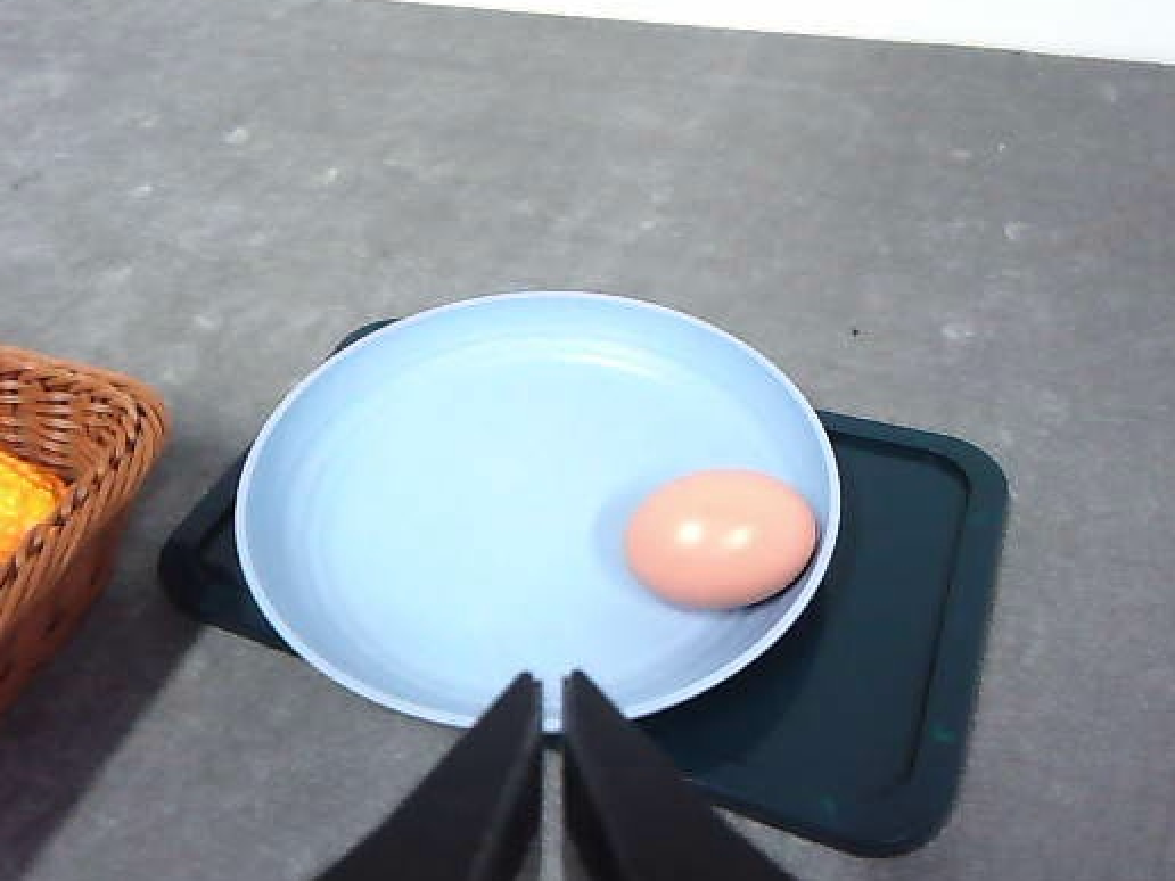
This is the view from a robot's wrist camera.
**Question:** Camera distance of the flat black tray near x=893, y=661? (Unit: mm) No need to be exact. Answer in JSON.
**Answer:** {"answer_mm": 314}

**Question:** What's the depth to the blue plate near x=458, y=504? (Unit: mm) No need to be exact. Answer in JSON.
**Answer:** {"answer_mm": 365}

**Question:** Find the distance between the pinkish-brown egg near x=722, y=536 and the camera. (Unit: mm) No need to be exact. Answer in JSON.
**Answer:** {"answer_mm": 302}

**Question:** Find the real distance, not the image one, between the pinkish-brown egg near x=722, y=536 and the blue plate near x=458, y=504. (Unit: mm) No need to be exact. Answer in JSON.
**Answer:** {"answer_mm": 104}

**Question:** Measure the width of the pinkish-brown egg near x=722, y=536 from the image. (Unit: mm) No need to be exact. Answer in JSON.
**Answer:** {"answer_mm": 57}

